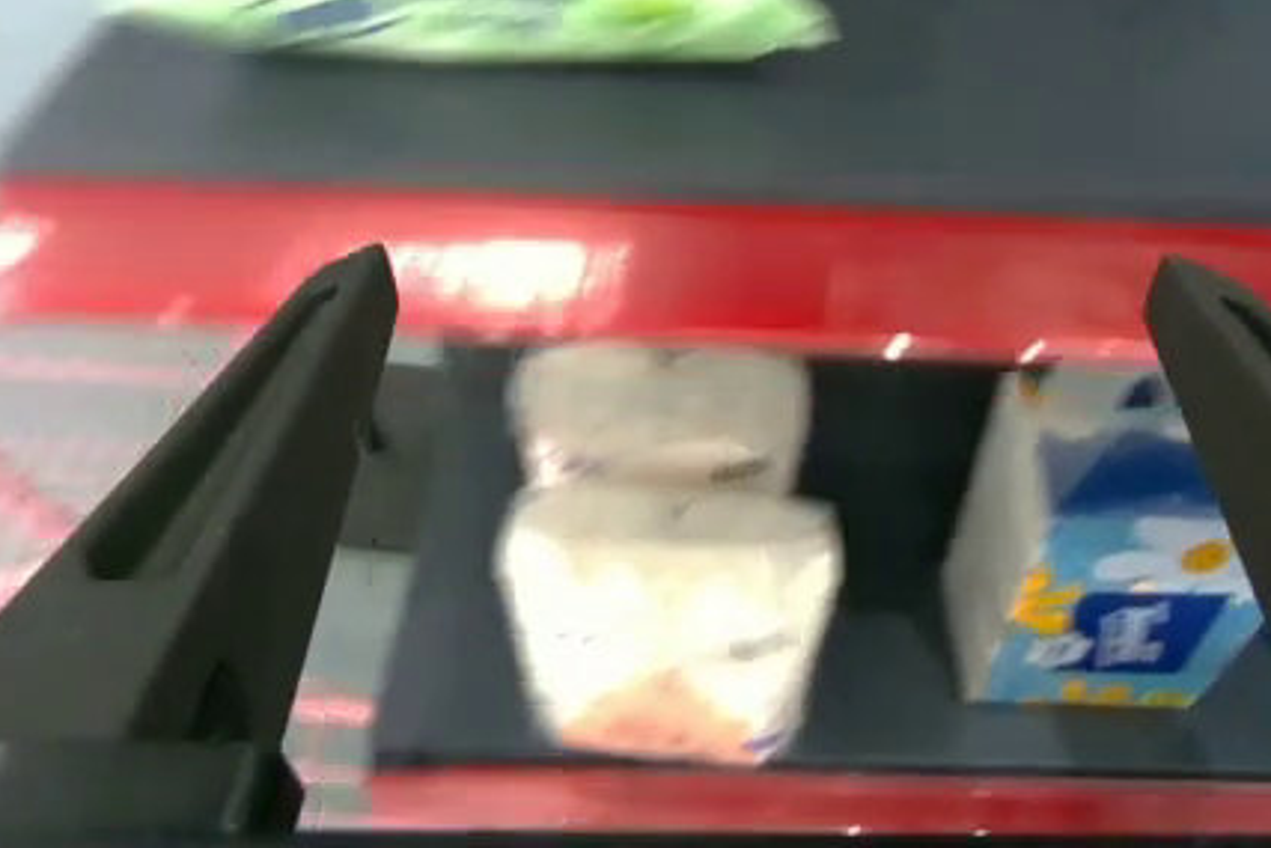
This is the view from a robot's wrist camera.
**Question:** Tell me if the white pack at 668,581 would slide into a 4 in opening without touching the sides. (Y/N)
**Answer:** N

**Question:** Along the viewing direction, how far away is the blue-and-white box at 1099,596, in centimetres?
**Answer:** 49.0 cm

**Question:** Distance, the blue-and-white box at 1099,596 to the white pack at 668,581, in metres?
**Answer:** 0.220 m

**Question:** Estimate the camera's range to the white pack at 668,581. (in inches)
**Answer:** 18.3 in

